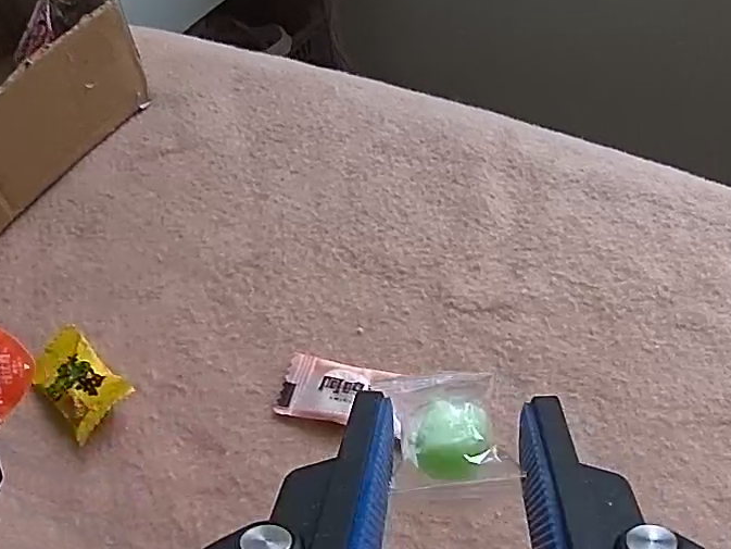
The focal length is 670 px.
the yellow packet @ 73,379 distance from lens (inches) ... 8.0
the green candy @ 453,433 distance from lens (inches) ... 4.6
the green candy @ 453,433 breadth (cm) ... 1.4
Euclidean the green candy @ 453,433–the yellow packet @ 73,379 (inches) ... 6.2
